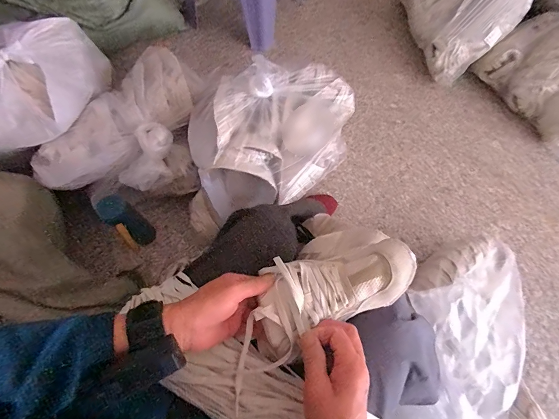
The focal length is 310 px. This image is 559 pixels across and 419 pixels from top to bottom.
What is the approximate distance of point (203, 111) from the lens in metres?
0.737

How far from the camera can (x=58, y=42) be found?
0.709m

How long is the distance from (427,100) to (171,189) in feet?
2.932

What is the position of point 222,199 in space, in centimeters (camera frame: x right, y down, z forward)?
(-14.0, -2.4, 76.1)

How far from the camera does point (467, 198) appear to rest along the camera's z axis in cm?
94.5

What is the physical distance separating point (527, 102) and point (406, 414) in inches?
39.73

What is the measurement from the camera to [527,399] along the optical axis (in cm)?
62.8

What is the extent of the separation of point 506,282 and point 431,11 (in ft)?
3.000

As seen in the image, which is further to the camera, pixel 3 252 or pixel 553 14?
pixel 553 14

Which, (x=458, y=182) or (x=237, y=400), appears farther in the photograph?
(x=458, y=182)

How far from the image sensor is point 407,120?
1046 millimetres

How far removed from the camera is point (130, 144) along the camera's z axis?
0.755m

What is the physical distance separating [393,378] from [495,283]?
48.0cm

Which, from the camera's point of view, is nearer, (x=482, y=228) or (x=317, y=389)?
(x=317, y=389)

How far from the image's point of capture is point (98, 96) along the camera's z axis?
0.776 metres

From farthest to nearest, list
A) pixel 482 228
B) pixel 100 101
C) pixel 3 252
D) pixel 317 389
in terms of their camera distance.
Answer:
pixel 482 228 > pixel 100 101 > pixel 3 252 > pixel 317 389

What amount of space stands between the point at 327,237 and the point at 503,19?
99.8 cm

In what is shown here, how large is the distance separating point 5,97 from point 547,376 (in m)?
1.422

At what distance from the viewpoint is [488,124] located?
1.041 metres

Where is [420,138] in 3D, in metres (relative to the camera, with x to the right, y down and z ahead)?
(0.466, -0.236, 1.027)

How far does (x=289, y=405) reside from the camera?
0.342 metres

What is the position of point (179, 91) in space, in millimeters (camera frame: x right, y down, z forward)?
(-247, -292, 770)

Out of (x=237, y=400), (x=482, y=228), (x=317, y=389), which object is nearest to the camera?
(x=317, y=389)
